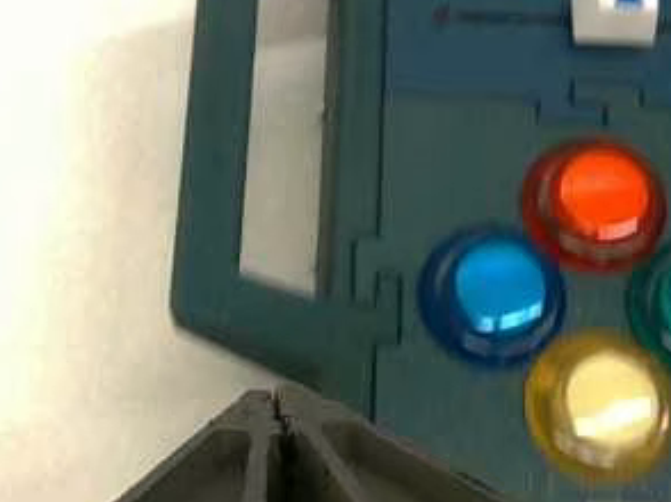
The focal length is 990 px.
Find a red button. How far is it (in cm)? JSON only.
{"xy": [592, 190], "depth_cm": 22.2}
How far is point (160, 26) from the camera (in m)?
0.34
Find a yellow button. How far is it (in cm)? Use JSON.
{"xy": [599, 400], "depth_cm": 21.0}
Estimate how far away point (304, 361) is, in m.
0.22
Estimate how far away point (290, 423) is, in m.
0.12
